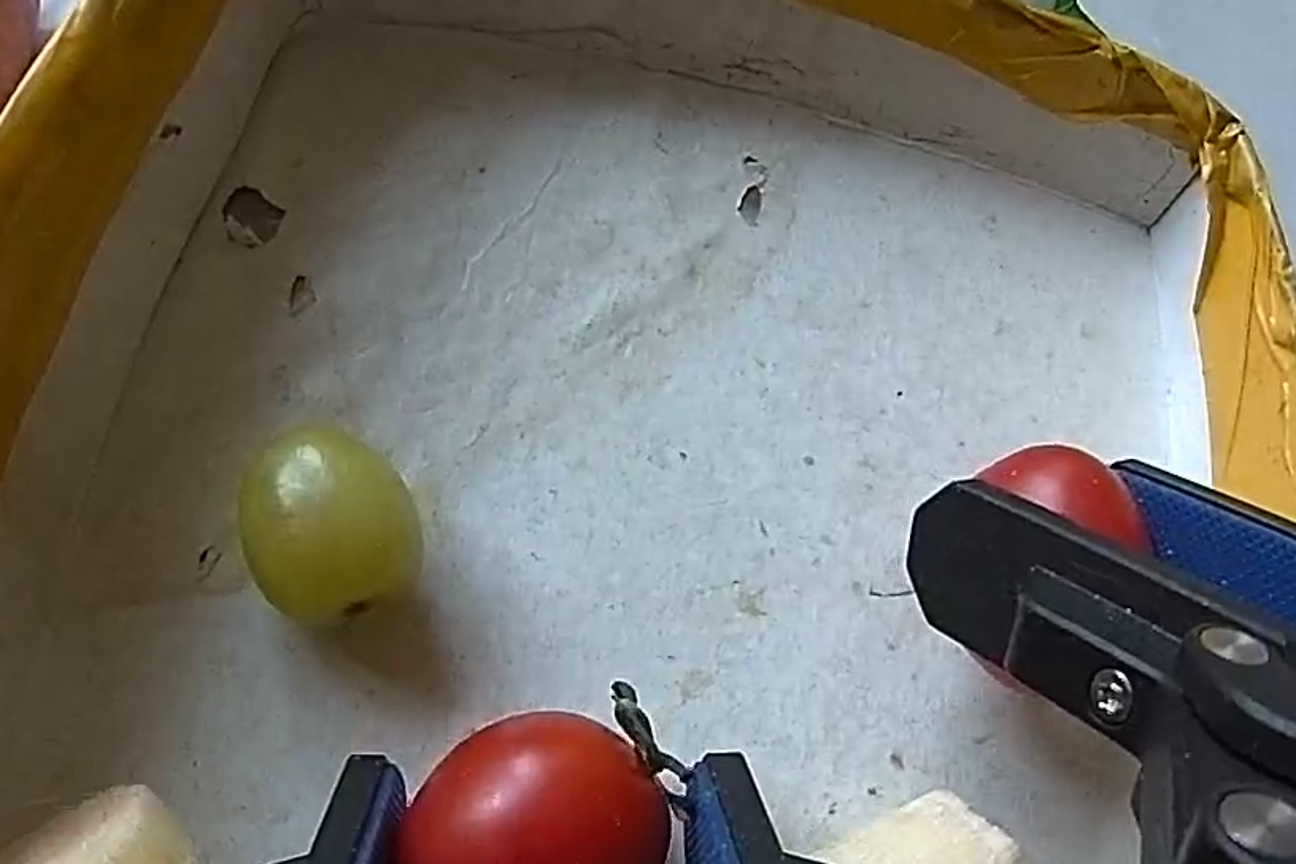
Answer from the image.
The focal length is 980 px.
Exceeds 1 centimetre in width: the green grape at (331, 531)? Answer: Yes.
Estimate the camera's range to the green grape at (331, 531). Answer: 0.120 metres.
